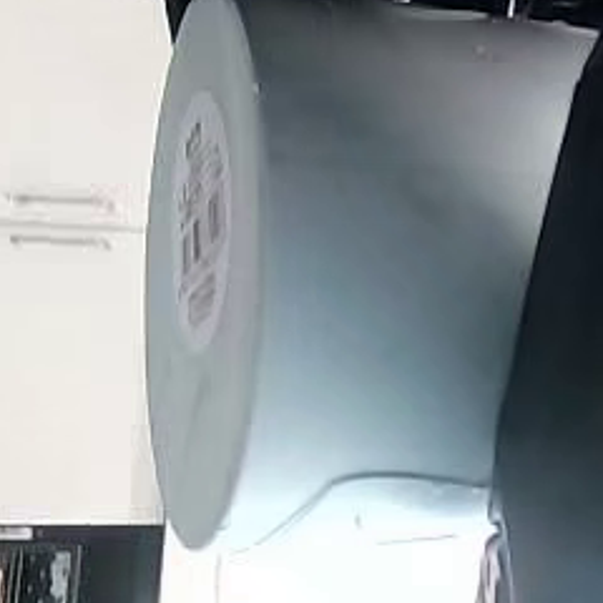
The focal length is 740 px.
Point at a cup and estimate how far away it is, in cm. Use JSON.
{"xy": [332, 337], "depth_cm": 6.9}
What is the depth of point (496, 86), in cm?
7.8
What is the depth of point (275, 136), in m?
0.070
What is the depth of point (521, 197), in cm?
7.3
